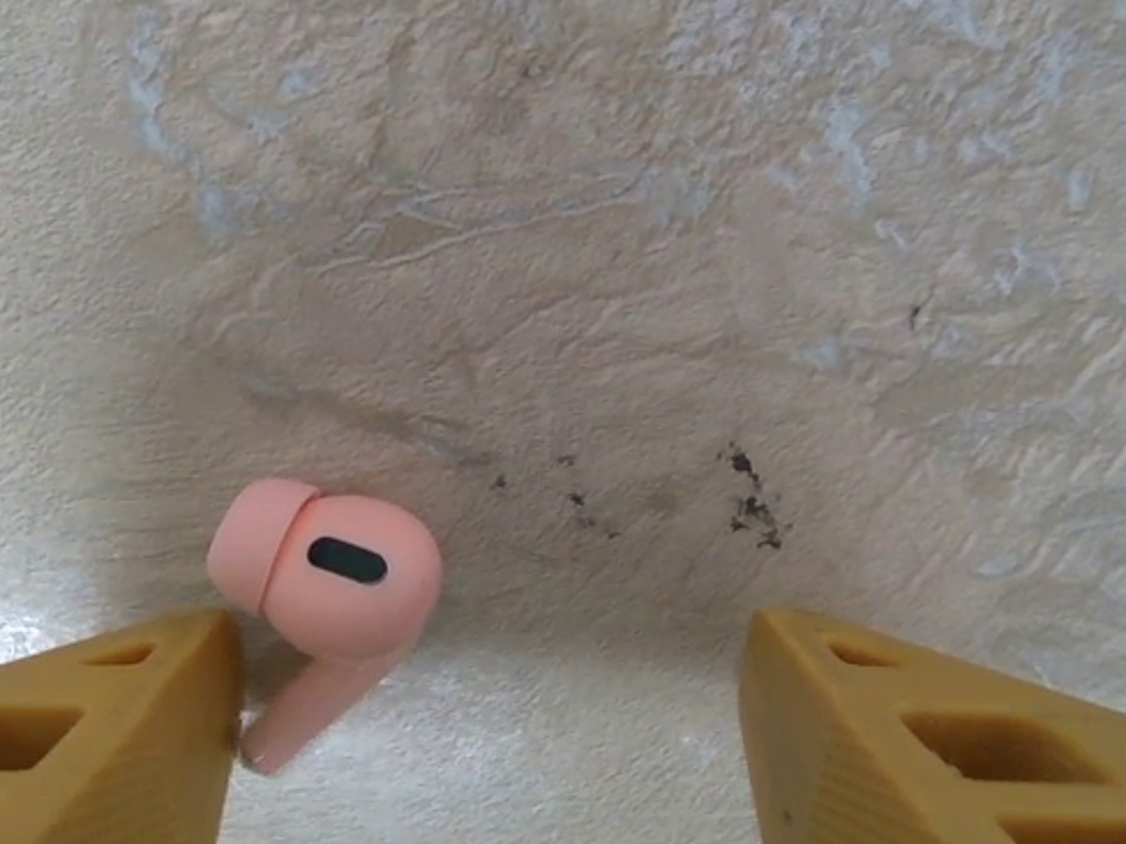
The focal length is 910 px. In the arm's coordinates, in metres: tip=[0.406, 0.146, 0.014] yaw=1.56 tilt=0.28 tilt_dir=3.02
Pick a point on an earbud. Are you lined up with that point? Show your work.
Earbud: at (340, 573)
Going straight down, the gripper lands at: (492, 646)
Offset right in the image: about -0.014 m
Offset up in the image: about 0.013 m
Image right, in the arm's axes = (cos(yaw), sin(yaw)) = (cos(1.56), sin(1.56)) = (0.011, 1.000)
Image up, in the arm's axes = (-sin(yaw), cos(yaw)) = (-1.000, 0.011)
Move = offset right * image right + offset up * image up = -0.014 * (0.011, 1.000) + 0.013 * (-1.000, 0.011) = (-0.013, -0.014) m
New position = tip + move = (0.406, 0.146) + (-0.013, -0.014) = (0.393, 0.132) m
Distance to move = sqrt((-0.013)^2 + (-0.014)^2) = 0.019 m
Lined up (within 0.02 m)? 0.019 < 0.02, so yes
